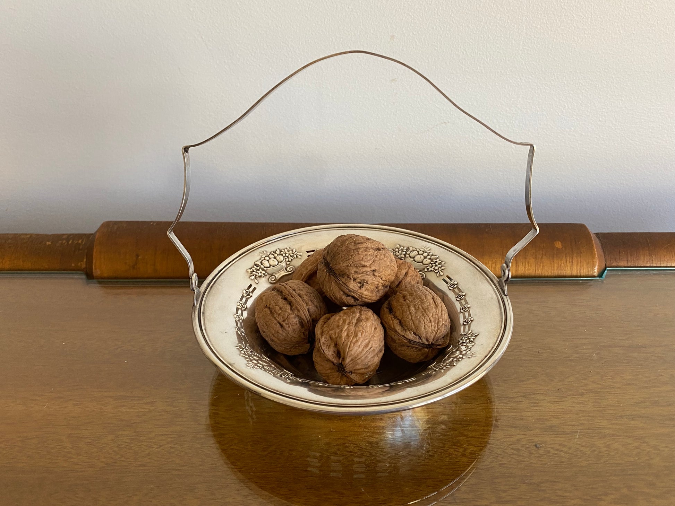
9 centimeters of clearance, enough for the sterling silver bowl near (x=394, y=374)? (Y/N)
N.

How wide is the wrinkled walnut shell near (x=348, y=346), for grasping purposes in cm?
3.9

Please tell me whether the wooden molding strip near (x=227, y=240) or the walnut near (x=356, y=270) is farther from the camera.
wooden molding strip

Give me the width of the walnut near (x=356, y=270), please. Give it in cm.
3.6

Estimate depth: the wrinkled walnut shell near (x=348, y=346). Give it in cm.
37.1

